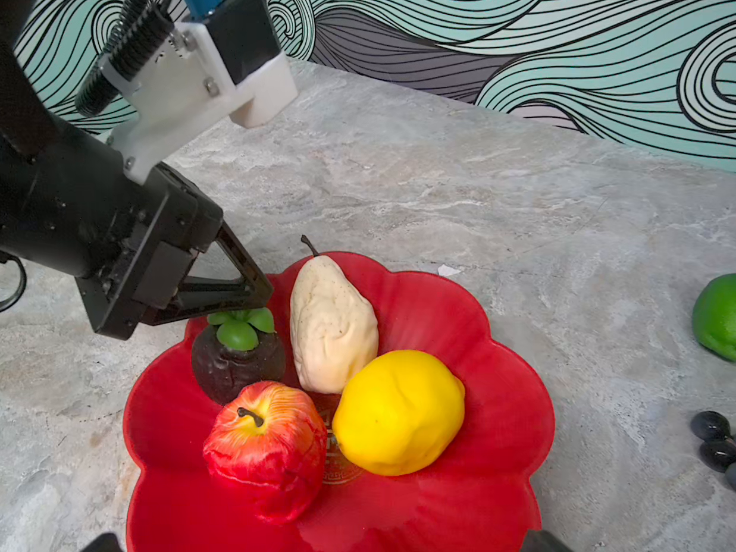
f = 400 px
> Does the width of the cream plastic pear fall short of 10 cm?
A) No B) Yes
B
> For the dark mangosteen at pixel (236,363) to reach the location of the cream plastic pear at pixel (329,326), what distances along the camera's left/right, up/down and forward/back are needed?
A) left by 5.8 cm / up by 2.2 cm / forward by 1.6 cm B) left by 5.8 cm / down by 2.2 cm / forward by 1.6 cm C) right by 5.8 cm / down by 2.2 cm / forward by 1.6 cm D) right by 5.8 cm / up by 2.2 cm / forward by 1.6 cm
D
